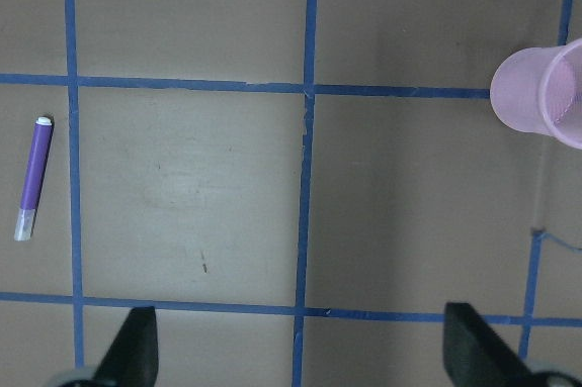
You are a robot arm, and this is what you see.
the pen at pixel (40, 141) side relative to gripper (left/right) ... Left
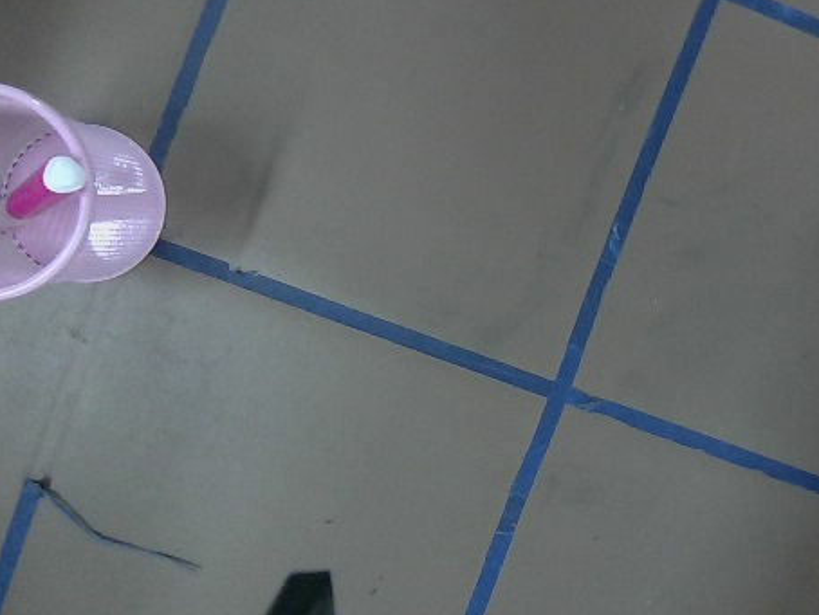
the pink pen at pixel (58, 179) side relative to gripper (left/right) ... Left
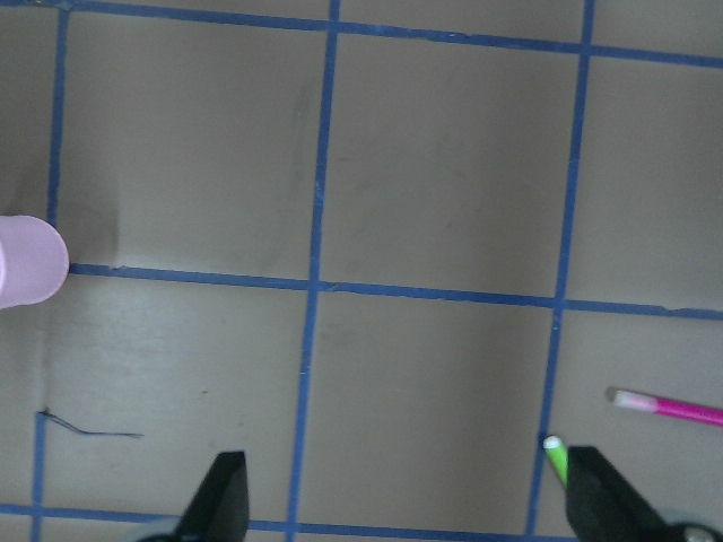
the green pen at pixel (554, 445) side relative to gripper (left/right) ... Right
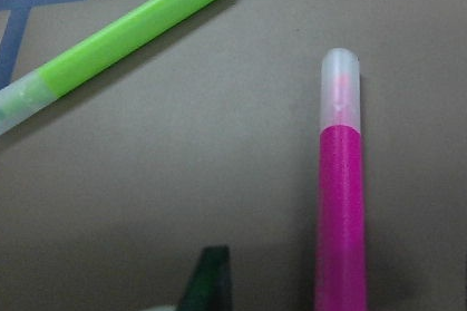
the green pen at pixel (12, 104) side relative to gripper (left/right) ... Left
